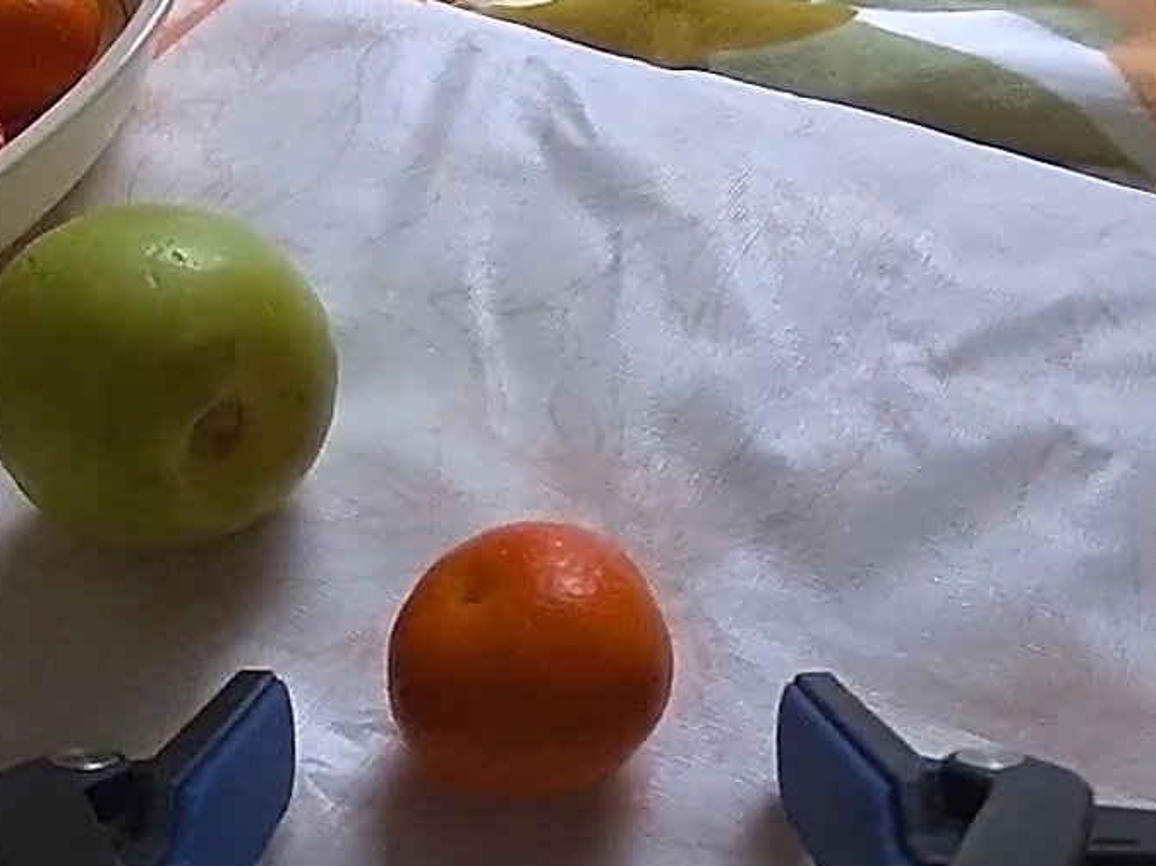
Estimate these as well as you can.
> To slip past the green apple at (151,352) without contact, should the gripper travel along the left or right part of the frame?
right
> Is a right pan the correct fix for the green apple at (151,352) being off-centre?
no
